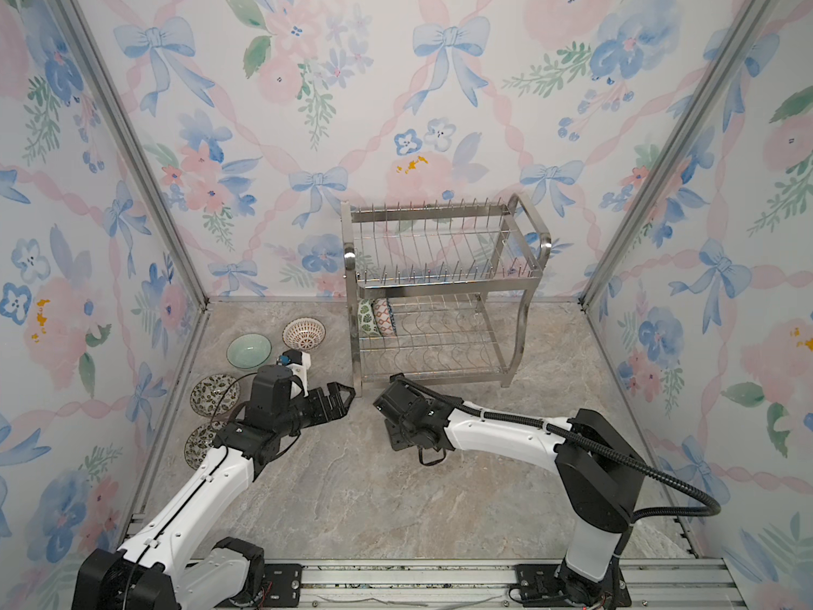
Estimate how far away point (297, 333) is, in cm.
111.8
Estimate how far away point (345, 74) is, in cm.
81.4
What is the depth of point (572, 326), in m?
1.176
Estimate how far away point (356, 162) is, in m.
0.952
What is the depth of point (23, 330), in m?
0.614
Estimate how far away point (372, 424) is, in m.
0.970
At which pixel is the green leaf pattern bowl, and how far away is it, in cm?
(367, 326), 103.4 cm
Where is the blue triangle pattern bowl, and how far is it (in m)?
(381, 307), 1.037 m
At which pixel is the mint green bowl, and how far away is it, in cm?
(249, 351), 107.4 cm
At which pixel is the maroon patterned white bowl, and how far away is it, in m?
(304, 333), 1.128 m
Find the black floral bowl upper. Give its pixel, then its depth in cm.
(213, 395), 100.2 cm
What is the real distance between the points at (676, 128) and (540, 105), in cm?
30.4
